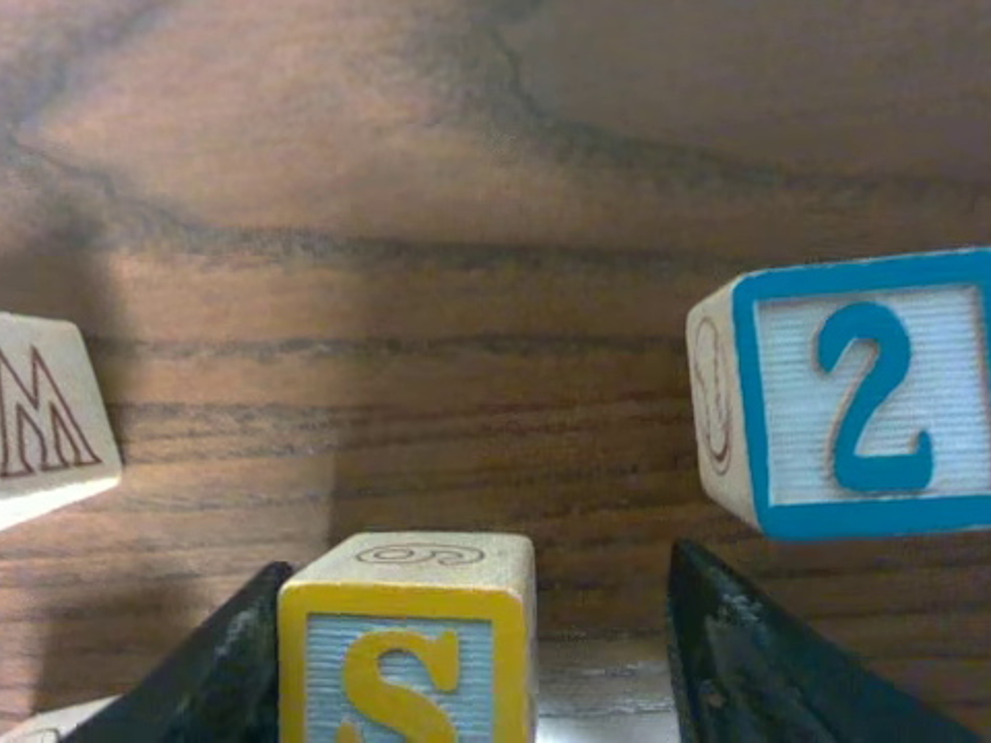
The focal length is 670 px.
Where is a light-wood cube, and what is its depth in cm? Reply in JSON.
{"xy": [411, 607], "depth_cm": 7.7}
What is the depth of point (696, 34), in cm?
10.8
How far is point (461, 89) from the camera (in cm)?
11.3
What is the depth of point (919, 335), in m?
0.072
